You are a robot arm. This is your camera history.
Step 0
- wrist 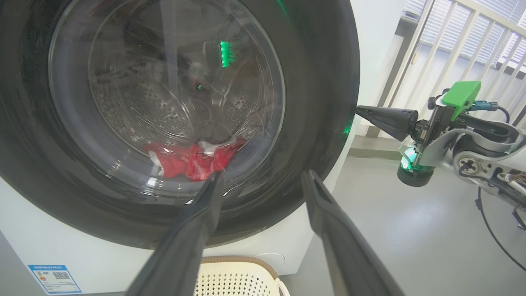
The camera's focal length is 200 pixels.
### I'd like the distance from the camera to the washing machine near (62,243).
33.5 centimetres

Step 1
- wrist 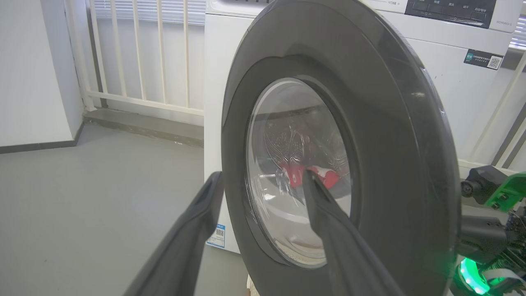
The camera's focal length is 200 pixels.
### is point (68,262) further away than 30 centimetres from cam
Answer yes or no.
Yes

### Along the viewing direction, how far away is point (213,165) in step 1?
55.7 centimetres

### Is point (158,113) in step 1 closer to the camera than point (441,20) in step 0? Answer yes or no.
No

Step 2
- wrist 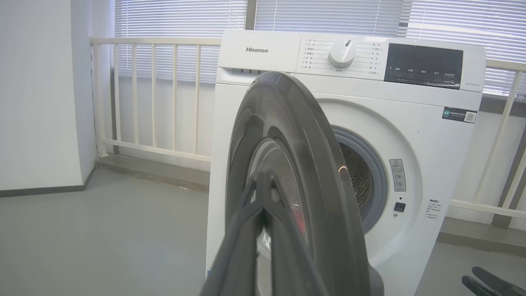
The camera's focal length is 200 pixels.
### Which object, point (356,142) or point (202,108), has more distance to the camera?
Point (202,108)

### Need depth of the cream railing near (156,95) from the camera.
146.7 centimetres

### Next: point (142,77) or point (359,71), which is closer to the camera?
Point (359,71)

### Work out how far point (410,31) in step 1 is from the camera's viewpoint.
34.9 centimetres

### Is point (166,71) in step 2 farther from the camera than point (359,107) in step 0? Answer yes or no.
Yes

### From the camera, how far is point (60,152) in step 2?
126.0 centimetres

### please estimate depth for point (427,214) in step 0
93.5 centimetres

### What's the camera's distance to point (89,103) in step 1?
152.5 centimetres

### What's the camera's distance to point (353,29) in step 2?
114.1 centimetres

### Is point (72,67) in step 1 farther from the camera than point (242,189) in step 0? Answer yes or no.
Yes

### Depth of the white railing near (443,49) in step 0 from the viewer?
122.3 centimetres

